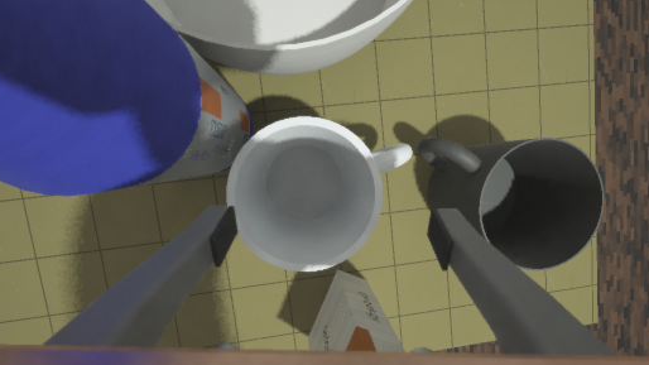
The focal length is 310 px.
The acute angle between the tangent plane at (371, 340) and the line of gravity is 0 deg.
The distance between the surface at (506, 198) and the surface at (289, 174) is 0.173 m.
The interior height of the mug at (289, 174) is 0.078 m.
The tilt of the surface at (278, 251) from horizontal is 85 deg.
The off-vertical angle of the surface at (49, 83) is 26 deg.
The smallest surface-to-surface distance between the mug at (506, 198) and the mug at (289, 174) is 0.012 m.
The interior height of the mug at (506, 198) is 0.071 m.
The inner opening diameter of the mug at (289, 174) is 0.068 m.
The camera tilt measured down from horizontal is 84 deg.
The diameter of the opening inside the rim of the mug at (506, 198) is 0.074 m.
